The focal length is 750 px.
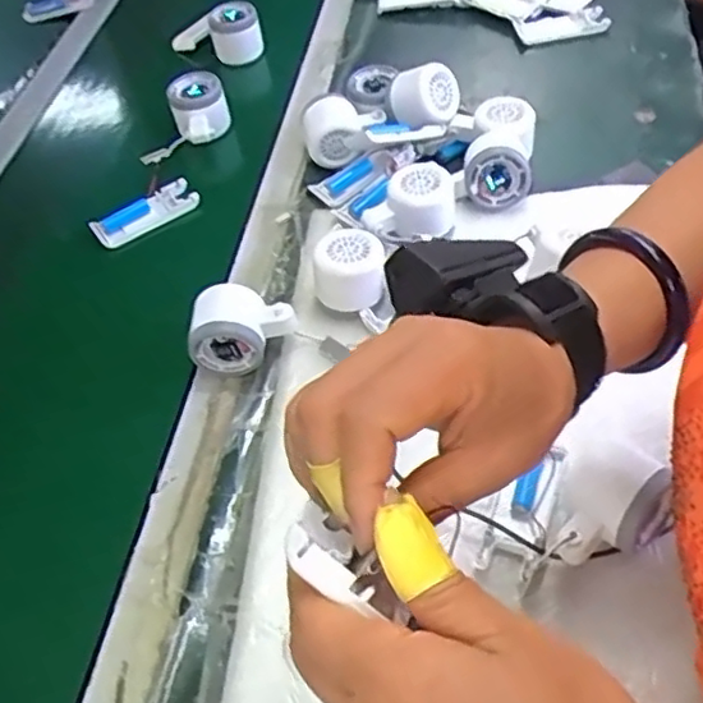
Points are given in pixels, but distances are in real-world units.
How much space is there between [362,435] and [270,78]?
31.17 inches

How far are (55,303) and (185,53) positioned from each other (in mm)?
376

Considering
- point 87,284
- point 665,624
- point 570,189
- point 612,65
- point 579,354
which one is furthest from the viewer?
point 612,65

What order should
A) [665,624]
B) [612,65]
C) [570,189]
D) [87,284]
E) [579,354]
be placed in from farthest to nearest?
[612,65]
[87,284]
[570,189]
[665,624]
[579,354]

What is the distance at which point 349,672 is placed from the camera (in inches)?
8.50

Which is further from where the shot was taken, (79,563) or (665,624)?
(79,563)

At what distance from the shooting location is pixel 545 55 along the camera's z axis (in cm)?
86.4

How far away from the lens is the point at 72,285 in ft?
2.489

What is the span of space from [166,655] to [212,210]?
1.522 ft

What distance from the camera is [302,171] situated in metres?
0.760

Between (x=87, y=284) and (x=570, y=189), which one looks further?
(x=87, y=284)

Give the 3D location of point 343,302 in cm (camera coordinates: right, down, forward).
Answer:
(-0.7, -3.9, 60.2)

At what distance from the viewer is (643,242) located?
0.353 meters

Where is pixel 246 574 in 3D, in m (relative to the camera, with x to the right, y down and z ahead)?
(-0.071, 0.149, 0.503)

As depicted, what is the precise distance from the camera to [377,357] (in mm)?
261

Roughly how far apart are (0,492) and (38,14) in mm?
768

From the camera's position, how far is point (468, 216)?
0.693 m

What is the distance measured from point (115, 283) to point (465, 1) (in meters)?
0.539

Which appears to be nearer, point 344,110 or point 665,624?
point 665,624

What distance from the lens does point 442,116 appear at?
0.732m

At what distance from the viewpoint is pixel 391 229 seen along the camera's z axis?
0.655 meters

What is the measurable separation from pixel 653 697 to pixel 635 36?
2.368ft

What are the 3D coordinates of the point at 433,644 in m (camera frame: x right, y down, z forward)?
(0.023, 0.083, 0.212)
